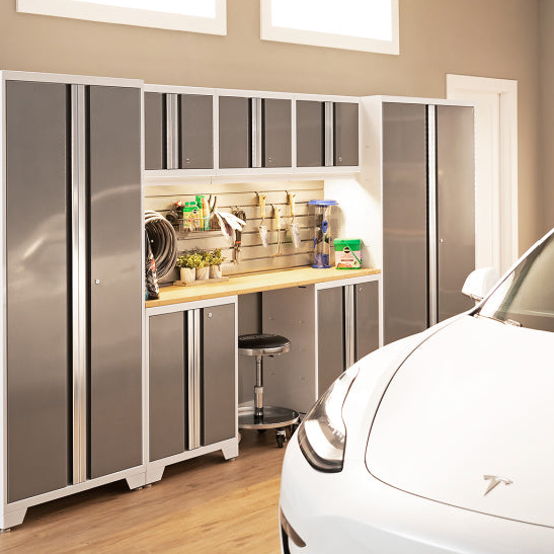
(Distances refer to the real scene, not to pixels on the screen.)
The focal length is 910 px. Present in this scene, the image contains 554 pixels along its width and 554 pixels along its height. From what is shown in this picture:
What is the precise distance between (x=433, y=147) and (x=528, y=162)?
2.00 metres

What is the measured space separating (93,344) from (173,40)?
173 cm

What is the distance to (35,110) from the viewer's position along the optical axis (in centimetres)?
342

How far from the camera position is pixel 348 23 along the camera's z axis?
5.54 metres

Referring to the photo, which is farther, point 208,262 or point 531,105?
point 531,105

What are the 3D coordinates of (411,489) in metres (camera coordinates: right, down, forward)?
(0.27, 0.43, 1.83)

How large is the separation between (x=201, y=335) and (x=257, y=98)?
1.24 metres

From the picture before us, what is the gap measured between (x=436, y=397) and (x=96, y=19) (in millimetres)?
2838

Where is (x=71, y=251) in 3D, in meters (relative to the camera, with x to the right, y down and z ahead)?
(-0.81, -0.10, 3.56)

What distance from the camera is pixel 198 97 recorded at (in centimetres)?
421

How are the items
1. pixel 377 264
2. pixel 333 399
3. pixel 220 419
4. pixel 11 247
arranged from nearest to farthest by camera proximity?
pixel 333 399 → pixel 11 247 → pixel 220 419 → pixel 377 264

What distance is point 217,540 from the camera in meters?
3.28

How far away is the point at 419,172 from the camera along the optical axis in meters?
5.18

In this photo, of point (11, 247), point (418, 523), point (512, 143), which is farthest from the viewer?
point (512, 143)

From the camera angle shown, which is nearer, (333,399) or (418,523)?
(418,523)

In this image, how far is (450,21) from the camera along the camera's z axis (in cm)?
619

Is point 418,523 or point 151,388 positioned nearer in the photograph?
point 418,523

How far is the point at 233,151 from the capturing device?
441 cm

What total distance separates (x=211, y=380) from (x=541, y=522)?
8.54 feet

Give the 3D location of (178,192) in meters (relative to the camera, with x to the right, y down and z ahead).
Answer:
(-0.50, -0.43, 4.60)

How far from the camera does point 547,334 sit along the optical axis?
2.32 metres

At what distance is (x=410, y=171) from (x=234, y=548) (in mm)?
2643

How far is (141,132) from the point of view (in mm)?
3812
